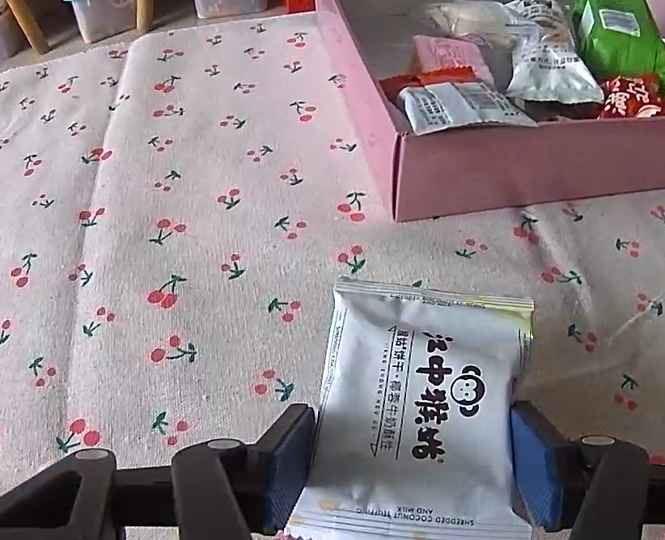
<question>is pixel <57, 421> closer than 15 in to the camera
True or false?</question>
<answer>True</answer>
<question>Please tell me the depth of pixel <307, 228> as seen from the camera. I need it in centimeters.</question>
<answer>It's 24.6 cm away.</answer>
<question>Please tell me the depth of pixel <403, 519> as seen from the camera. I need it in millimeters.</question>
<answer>It's roughly 135 mm from the lens.</answer>
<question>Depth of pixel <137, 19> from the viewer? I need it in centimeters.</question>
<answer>It's 106.4 cm away.</answer>
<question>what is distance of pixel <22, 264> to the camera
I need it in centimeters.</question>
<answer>The depth is 24.4 cm.</answer>
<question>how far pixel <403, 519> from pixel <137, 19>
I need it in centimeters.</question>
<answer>Straight line: 115.0 cm.</answer>
